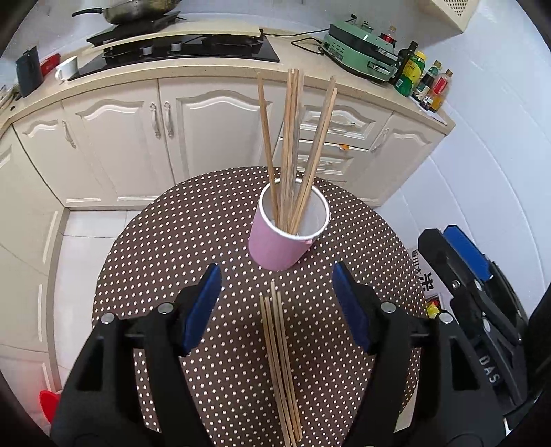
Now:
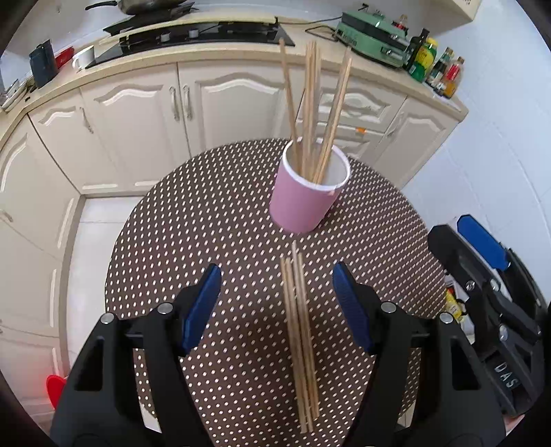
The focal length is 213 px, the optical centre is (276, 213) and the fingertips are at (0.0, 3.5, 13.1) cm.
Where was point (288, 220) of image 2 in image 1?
[266, 262]
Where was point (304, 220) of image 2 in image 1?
[282, 261]
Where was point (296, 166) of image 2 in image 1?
[274, 213]
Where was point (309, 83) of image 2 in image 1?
[289, 116]
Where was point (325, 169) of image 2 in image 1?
[302, 217]
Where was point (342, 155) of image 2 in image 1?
[322, 195]
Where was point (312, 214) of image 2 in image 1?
[290, 257]
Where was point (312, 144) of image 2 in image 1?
[291, 184]
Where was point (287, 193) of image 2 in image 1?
[264, 240]
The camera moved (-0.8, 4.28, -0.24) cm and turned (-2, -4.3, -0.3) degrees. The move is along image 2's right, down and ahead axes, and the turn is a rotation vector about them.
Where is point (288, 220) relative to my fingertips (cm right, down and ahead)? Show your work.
In image 1: (266, 262)
Lens distortion: small
Corrected for the turn = (266, 262) rotated by (2, 4.3, 0.3) degrees = (282, 254)
Disparity in y = 254 - 220 = 34 px
Pixels from centre = 254 - 213 = 41 px
Depth = (focal length × move down - pixels from centre × move ahead) / disparity = (213 × 4.28 - 41 × (-0.24)) / 34 = (911.64 - (-9.84)) / 34 = 921.48 / 34 = 27.1 cm
Right of the camera = (x - centre x) × depth / focal length = (288 - 276) × 27.1 / 213 = 1.5 cm
Down from the camera = (y - centre y) × depth / focal length = (220 - 213) × 27.1 / 213 = 0.9 cm
From the fingertips = (right, down, depth) - fingertips = (1.5, 0.9, 27.1) - (0.0, 3.5, 13.1) = (1.5, -2.6, 14.0) cm
Is that point where the fingertips would close? no
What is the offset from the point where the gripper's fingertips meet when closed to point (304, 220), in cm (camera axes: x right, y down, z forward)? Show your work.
In image 1: (282, 261)
Lens distortion: small
Corrected for the turn = (282, 261) rotated by (2, 4.3, 0.3) degrees = (298, 254)
Disparity in y = 254 - 220 = 34 px
Pixels from centre = 254 - 213 = 41 px
Depth = (focal length × move down - pixels from centre × move ahead) / disparity = (213 × 4.28 - 41 × (-0.24)) / 34 = (911.64 - (-9.84)) / 34 = 921.48 / 34 = 27.1 cm
Right of the camera = (x - centre x) × depth / focal length = (304 - 276) × 27.1 / 213 = 3.6 cm
Down from the camera = (y - centre y) × depth / focal length = (220 - 213) × 27.1 / 213 = 0.9 cm
From the fingertips = (right, down, depth) - fingertips = (3.6, 0.9, 27.1) - (0.0, 3.5, 13.1) = (3.6, -2.6, 14.0) cm
Is that point where the fingertips would close? no
